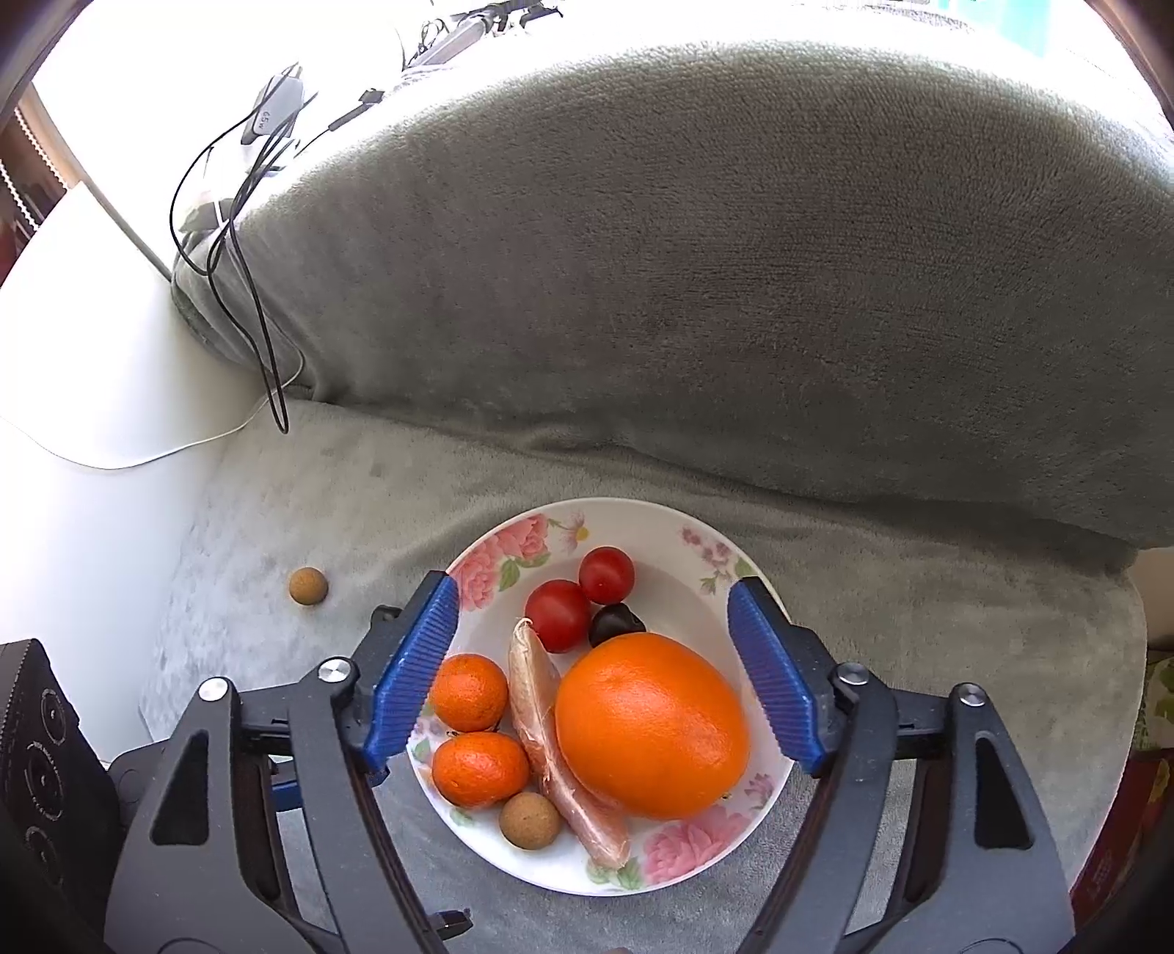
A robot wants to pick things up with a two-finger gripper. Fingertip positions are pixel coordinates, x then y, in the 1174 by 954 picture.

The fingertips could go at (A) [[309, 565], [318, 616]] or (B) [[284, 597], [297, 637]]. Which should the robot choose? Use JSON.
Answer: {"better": "A", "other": "misses"}

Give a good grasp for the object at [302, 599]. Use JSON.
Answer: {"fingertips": [[293, 616], [335, 558]]}

